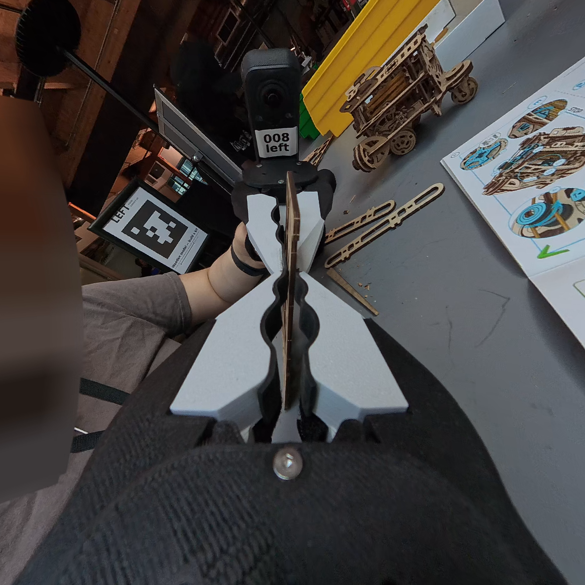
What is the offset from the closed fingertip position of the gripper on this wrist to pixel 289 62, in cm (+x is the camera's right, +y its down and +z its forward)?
(-0.1, -15.8, 2.9)

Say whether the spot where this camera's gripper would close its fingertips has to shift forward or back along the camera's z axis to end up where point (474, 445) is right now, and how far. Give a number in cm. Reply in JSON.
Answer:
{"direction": "back", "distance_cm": 9.7}

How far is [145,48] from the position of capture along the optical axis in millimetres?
3900

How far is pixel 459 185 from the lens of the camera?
192mm

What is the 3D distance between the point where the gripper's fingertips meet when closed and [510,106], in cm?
22.8

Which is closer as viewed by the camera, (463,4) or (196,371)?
(196,371)

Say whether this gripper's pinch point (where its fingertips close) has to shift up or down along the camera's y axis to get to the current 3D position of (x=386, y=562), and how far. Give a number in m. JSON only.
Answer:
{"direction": "down", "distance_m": 0.056}

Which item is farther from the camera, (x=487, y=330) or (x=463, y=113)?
(x=463, y=113)

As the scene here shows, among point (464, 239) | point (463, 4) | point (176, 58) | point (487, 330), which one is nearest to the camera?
point (487, 330)

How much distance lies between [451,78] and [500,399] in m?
0.284

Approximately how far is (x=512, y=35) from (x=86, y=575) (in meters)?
0.445

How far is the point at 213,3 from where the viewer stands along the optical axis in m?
4.293

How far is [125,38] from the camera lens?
3682mm

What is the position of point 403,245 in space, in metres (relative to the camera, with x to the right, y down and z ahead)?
(0.093, -0.039, 0.205)

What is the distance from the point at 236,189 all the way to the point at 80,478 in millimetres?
220

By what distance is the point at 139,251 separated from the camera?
2.590 feet

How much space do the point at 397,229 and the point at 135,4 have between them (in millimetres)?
5666

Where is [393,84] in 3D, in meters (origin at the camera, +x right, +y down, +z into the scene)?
(0.104, -0.214, 0.253)

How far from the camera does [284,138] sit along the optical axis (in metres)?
0.233

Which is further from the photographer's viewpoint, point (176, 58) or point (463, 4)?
point (176, 58)

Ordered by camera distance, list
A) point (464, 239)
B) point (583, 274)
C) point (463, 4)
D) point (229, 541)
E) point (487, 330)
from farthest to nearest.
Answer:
point (463, 4)
point (464, 239)
point (487, 330)
point (583, 274)
point (229, 541)

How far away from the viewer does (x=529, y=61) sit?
20.9 cm

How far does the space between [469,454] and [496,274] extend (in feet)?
0.396

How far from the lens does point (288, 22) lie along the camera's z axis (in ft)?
14.089

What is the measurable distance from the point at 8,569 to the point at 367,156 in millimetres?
500

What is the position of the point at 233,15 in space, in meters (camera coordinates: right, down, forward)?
(-1.051, -4.906, 4.355)

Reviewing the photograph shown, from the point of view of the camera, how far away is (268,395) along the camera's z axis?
71 mm
